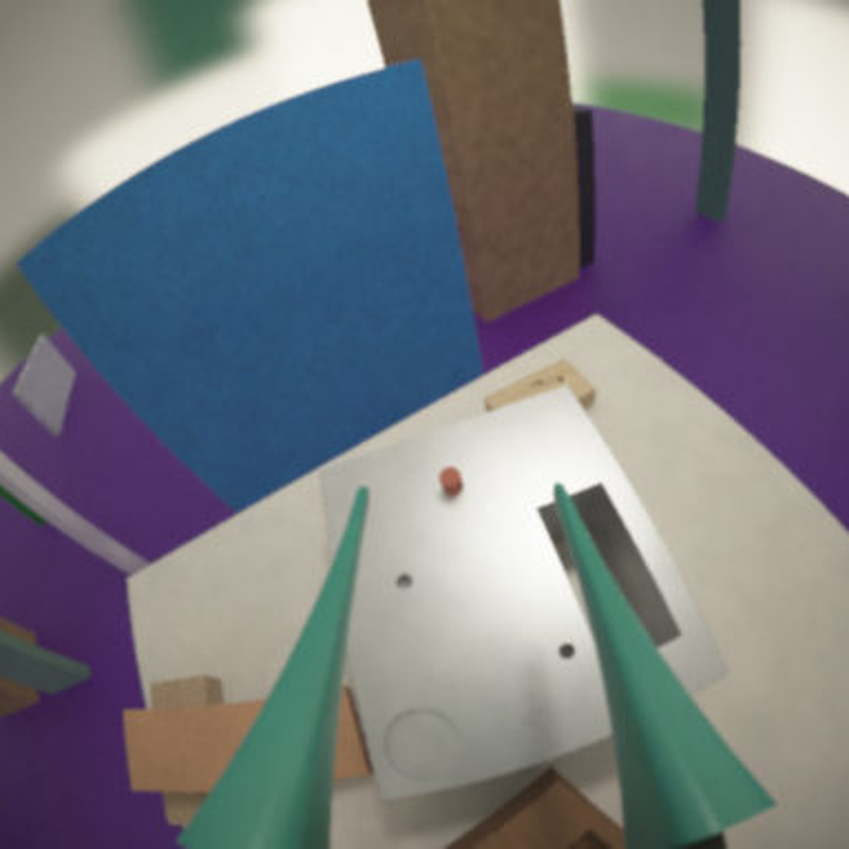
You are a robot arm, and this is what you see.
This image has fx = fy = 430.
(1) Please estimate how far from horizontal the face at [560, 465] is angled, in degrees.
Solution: Approx. 0 degrees.
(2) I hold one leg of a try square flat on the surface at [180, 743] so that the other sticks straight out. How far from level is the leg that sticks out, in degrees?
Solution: Approx. 79 degrees.
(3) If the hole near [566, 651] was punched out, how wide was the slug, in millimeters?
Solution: Approx. 8 mm.
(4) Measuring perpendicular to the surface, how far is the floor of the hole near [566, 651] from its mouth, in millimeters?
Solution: Approx. 17 mm.
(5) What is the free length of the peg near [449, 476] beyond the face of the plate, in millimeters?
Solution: Approx. 12 mm.
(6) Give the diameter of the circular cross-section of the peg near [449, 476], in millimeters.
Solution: Approx. 13 mm.
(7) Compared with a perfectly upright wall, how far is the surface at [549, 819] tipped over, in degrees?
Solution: Approx. 90 degrees.
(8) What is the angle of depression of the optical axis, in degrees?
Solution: Approx. 49 degrees.
